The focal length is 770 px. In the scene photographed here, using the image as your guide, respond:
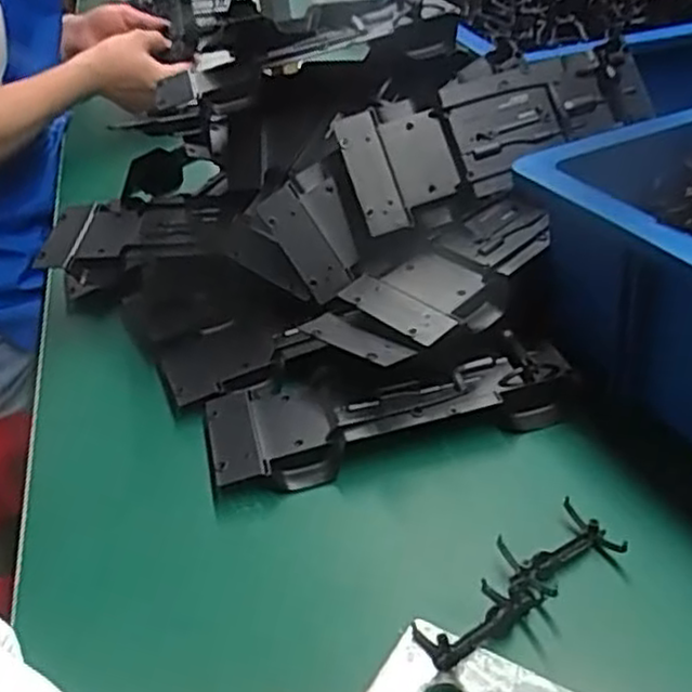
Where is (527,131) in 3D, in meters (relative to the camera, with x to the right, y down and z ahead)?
(0.112, -0.131, 0.473)

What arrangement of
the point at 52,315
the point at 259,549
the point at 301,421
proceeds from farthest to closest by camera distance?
the point at 52,315
the point at 301,421
the point at 259,549

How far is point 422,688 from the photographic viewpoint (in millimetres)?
289

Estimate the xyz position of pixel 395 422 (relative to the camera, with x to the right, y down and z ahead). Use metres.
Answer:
(0.026, 0.040, 0.397)

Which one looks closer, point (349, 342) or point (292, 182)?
point (349, 342)

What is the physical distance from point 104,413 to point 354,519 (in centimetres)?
18.2

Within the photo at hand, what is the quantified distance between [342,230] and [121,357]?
0.169 meters

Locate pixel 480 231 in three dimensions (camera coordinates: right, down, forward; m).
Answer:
(0.081, -0.069, 0.464)

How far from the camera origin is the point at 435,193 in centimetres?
46.6

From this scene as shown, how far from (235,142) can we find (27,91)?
41.8cm

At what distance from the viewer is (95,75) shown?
2.744 ft

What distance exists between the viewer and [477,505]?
1.218 ft

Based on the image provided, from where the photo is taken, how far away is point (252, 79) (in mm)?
491

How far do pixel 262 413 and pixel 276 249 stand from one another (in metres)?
0.112

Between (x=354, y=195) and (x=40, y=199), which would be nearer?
(x=354, y=195)

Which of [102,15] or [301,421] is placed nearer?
[301,421]

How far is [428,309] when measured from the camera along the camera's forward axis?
16.54 inches

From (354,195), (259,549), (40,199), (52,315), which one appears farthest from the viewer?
(40,199)

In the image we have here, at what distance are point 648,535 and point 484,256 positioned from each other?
179 millimetres

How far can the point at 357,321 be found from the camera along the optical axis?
43.3 cm

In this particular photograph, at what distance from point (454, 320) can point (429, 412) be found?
52 mm

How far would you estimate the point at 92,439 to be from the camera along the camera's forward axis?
17.81 inches

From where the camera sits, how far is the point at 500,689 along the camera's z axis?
0.285m
